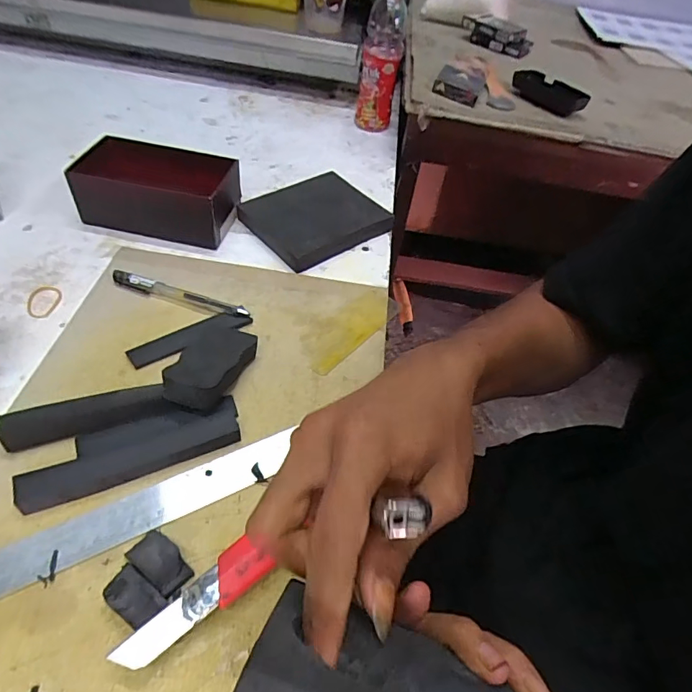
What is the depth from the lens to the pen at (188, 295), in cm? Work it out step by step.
Edges: (112, 275), (249, 316)
Real size across the view ≈ 13.6 cm
Apparent size = √((249 - 112)² + (316 - 275)²) = 143 px
Focal length ≈ 470 px
Distance = focal length × real size / apparent size = 470 × 13.6 / 143 = 44.7 cm
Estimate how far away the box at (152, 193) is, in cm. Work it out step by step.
Edges: (64, 171), (238, 204)
Real size across the view ≈ 19.4 cm
Apparent size = √((238 - 64)² + (204 - 171)²) = 177 px
Distance = focal length × real size / apparent size = 470 × 19.4 / 177 = 51.5 cm
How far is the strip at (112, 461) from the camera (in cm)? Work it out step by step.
Edges: (12, 489), (237, 415)
Real size across the view ≈ 17.1 cm
Apparent size = √((237 - 12)² + (489 - 415)²) = 237 px
Distance = focal length × real size / apparent size = 470 × 17.1 / 237 = 33.9 cm
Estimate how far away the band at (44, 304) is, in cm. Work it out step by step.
Edges: (27, 302), (61, 302)
Real size across the view ≈ 3.1 cm
Apparent size = 61 - 27 = 34 px
Distance = focal length × real size / apparent size = 470 × 3.1 / 34 = 42.9 cm
